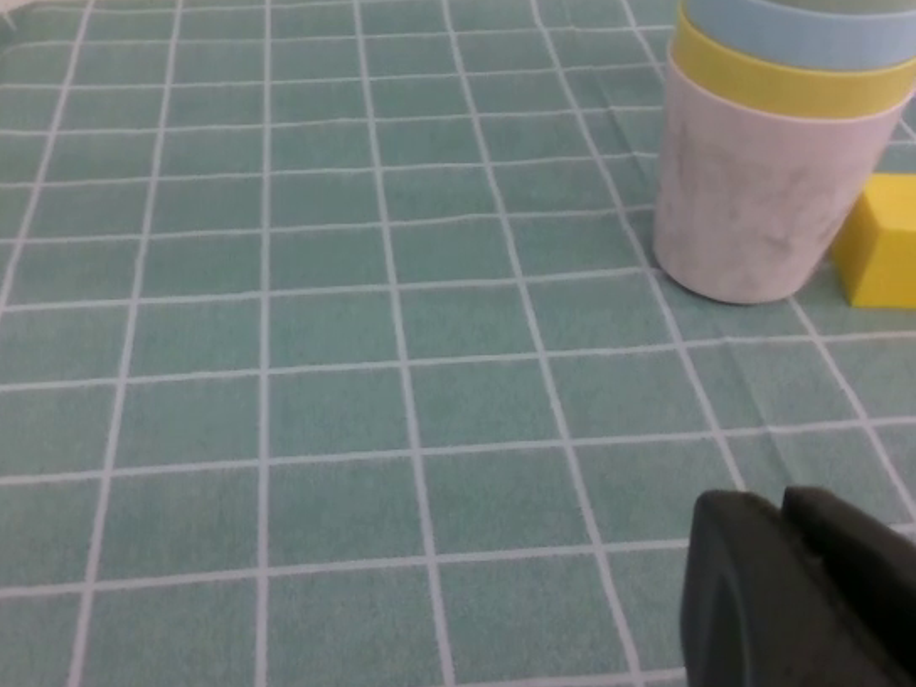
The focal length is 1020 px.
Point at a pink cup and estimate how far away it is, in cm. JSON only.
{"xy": [760, 186], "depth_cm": 33.4}
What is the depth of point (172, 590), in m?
0.289
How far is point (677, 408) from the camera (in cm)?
34.1
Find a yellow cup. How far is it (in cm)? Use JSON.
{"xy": [753, 83], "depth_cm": 31.2}
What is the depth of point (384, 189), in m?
0.441
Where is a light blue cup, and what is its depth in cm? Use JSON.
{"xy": [783, 34], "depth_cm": 30.1}
